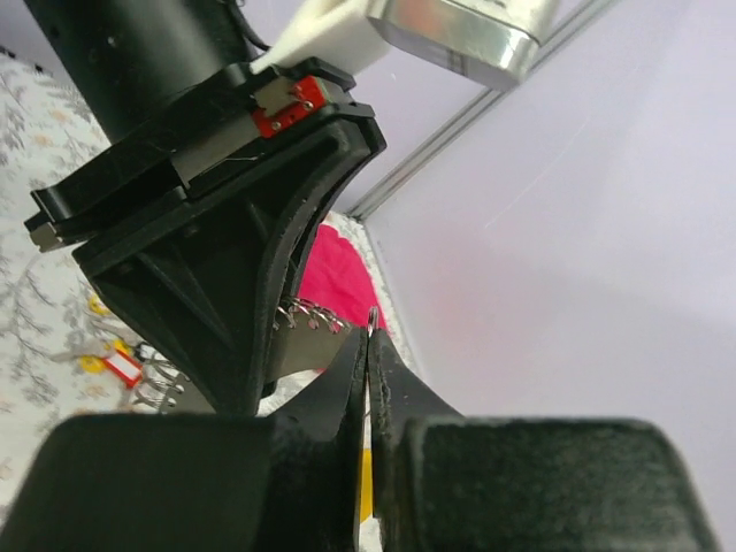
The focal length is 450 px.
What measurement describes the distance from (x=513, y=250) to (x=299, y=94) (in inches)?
29.36

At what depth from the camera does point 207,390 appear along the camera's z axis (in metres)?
0.169

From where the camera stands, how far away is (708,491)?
56.2 centimetres

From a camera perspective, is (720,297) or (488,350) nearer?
(720,297)

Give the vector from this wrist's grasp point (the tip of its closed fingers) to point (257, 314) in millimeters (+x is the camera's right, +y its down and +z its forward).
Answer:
(-38, -7, 1)

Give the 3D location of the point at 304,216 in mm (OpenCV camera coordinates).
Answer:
(-20, -19, 136)

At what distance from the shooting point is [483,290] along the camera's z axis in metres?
0.829

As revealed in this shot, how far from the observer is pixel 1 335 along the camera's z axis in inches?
14.82

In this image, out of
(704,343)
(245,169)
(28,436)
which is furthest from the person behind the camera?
(704,343)

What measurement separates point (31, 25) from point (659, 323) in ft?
3.102

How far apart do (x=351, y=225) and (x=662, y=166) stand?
0.580 metres

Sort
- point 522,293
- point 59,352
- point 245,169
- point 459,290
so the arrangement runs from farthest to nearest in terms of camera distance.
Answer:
point 459,290 > point 522,293 > point 59,352 > point 245,169

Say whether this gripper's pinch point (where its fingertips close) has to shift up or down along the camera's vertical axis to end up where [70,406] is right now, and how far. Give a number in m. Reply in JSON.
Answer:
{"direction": "down", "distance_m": 0.090}

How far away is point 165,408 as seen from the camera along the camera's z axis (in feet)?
0.629

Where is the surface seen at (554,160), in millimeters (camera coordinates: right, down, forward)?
(325, -215, 797)

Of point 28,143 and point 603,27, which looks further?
point 603,27

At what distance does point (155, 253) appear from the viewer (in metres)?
0.142

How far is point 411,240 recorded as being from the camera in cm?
96.5

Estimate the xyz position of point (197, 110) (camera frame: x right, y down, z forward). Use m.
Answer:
(-0.045, -0.044, 0.115)

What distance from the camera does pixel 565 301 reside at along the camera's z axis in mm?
729

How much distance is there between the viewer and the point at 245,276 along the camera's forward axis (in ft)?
0.482

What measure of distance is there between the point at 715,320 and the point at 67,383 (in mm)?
759

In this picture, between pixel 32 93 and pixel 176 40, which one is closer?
pixel 176 40

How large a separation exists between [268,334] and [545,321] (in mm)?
668

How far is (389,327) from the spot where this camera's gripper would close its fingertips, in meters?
0.721

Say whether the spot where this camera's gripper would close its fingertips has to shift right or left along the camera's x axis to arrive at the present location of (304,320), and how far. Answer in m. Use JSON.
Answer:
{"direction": "left", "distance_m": 0.024}

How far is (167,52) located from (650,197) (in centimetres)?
74.2
